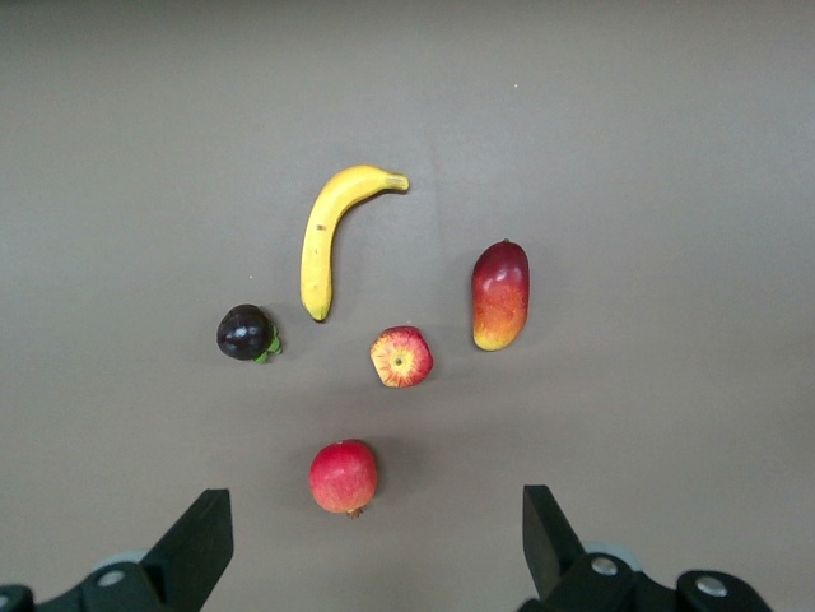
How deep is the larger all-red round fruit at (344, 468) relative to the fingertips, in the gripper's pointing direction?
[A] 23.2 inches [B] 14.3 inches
B
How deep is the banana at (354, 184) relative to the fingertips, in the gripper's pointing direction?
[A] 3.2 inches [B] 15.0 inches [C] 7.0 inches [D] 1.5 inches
B
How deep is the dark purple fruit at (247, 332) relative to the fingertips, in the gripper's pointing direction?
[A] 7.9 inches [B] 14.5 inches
B
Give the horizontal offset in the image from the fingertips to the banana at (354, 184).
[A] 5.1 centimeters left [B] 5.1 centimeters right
A
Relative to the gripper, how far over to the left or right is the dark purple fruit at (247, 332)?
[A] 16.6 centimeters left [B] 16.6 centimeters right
A
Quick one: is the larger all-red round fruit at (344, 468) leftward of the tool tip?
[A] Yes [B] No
A
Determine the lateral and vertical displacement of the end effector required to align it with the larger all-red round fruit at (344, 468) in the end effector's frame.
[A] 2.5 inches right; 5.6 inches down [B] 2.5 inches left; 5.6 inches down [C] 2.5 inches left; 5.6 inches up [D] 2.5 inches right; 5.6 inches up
B
